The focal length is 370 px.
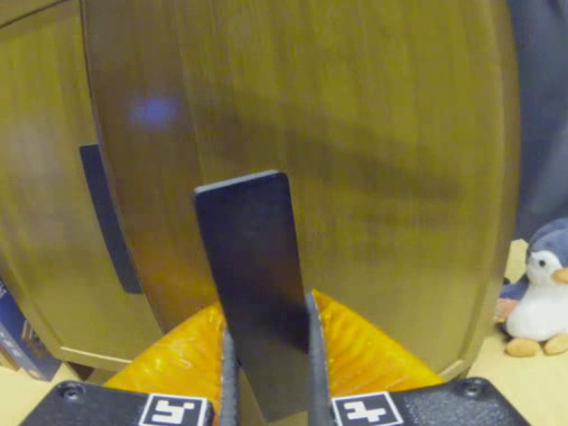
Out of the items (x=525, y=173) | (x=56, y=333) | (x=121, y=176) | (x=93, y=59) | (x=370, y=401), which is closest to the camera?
(x=370, y=401)

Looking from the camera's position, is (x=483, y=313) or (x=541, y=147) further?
(x=541, y=147)

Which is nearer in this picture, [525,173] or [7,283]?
[7,283]

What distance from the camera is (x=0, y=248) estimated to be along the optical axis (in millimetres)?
330

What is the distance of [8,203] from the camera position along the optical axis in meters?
0.303

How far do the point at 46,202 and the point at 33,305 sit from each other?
0.190 meters

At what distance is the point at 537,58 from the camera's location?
0.728m

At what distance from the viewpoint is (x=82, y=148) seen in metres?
0.236

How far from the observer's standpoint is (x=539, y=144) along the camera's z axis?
2.714ft

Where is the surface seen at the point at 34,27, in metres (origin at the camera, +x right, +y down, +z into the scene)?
(-0.224, -0.177, 0.222)

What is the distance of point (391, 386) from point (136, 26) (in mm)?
160

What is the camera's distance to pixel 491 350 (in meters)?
0.468

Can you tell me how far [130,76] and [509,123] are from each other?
0.263 meters

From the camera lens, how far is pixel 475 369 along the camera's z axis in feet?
1.463

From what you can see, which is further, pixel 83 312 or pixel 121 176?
pixel 83 312

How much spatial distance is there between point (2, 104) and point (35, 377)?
522 millimetres

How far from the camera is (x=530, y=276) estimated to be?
40.4cm

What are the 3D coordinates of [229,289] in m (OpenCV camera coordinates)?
(-0.017, 0.028, 0.113)

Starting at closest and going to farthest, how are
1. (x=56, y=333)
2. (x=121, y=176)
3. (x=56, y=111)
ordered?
(x=121, y=176) → (x=56, y=111) → (x=56, y=333)

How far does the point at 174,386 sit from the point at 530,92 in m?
1.080

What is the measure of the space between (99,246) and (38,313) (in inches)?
7.76

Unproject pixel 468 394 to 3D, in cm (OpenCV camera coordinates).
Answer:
(4.3, 5.1, 6.8)

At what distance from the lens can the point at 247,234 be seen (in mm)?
109
